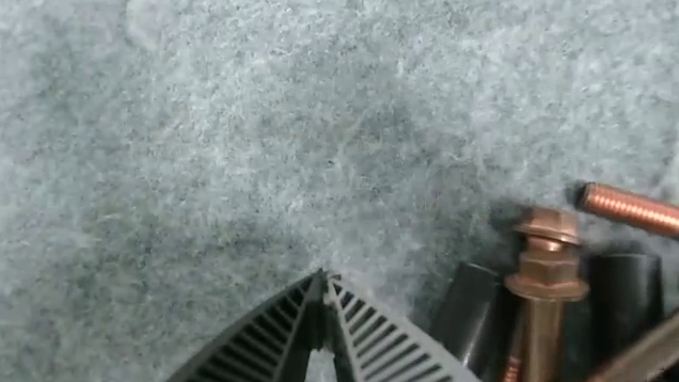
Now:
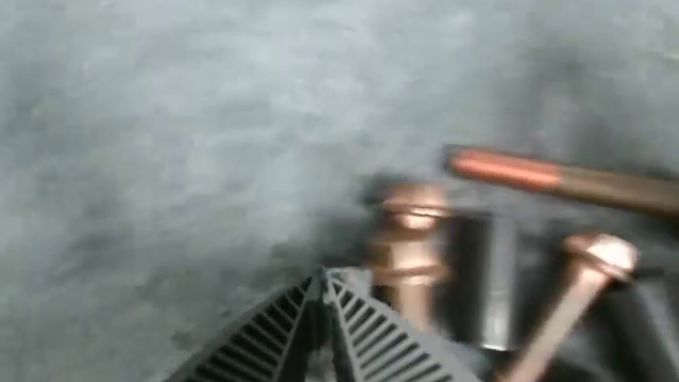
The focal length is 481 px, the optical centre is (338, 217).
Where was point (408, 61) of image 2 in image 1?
[543, 94]
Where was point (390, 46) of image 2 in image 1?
[525, 78]
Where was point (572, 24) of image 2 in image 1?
out of view
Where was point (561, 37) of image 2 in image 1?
out of view
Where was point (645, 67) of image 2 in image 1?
out of view
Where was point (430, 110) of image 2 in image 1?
[562, 143]
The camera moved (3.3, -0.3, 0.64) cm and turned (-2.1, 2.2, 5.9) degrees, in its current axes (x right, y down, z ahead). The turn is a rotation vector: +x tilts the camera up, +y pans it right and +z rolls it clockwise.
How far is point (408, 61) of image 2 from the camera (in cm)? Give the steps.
In image 1: (543, 94)
Lens distortion: small
Corrected for the turn = (543, 94) rotated by (2.1, -2.2, -5.9) degrees = (509, 58)
Parallax in x = 509 - 408 = 101 px
Pixels from centre = 509 - 338 = 171 px
Depth = (focal length × move right - pixels from centre × move ahead) / parallax = (481 × 3.3 - 171 × 0.64) / 101 = (1587.3 - 109.44) / 101 = 1477.86 / 101 = 14.6 cm
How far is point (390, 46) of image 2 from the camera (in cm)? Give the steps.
In image 1: (525, 78)
Lens distortion: small
Corrected for the turn = (525, 78) rotated by (2.1, -2.2, -5.9) degrees = (490, 43)
Parallax in x = 490 - 390 = 100 px
Pixels from centre = 490 - 338 = 152 px
Depth = (focal length × move right - pixels from centre × move ahead) / parallax = (481 × 3.3 - 152 × 0.64) / 100 = (1587.3 - 97.28) / 100 = 1490.02 / 100 = 14.9 cm
